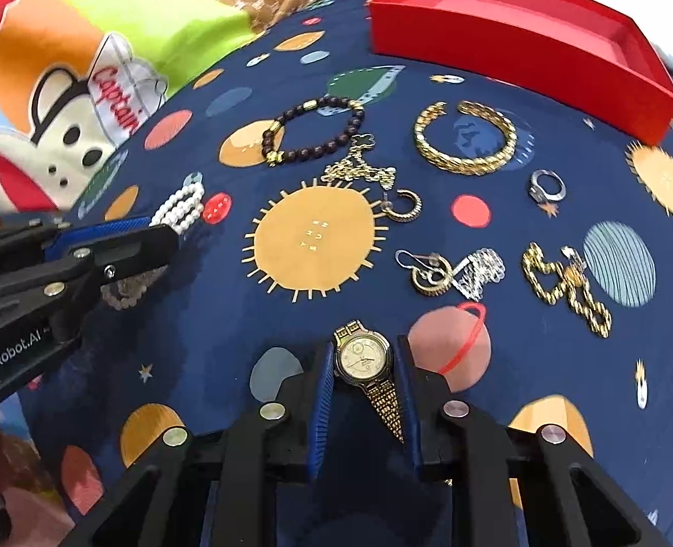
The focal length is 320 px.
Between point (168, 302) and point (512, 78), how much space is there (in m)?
0.266

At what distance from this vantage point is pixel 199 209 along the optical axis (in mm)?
142

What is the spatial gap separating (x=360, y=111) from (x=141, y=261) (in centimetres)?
15.2

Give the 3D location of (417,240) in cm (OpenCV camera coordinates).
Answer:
(3.7, -1.5, 14.5)

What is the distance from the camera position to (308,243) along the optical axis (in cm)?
15.6

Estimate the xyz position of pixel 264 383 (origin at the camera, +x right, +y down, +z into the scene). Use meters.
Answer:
(-0.031, 0.047, 0.131)

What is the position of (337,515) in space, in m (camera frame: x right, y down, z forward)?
(-0.002, 0.096, 0.102)

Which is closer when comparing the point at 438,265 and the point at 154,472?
the point at 154,472

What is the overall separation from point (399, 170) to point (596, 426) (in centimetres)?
16.0

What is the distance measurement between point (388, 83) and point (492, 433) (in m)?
0.219

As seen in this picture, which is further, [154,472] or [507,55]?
[507,55]

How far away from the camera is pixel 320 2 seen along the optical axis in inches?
13.04

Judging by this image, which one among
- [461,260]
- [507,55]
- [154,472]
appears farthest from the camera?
[507,55]

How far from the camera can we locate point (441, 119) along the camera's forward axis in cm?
17.5

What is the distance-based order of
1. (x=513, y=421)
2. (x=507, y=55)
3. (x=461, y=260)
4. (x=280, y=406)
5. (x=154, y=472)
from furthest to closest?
1. (x=507, y=55)
2. (x=461, y=260)
3. (x=513, y=421)
4. (x=280, y=406)
5. (x=154, y=472)

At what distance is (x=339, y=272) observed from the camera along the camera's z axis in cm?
14.6

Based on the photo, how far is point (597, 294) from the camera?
0.114m

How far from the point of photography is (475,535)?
0.040m

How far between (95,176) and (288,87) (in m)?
0.206

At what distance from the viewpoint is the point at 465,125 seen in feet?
0.557

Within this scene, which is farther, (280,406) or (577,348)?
(577,348)

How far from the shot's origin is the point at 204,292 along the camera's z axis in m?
0.156

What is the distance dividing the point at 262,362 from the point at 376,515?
8.1 centimetres
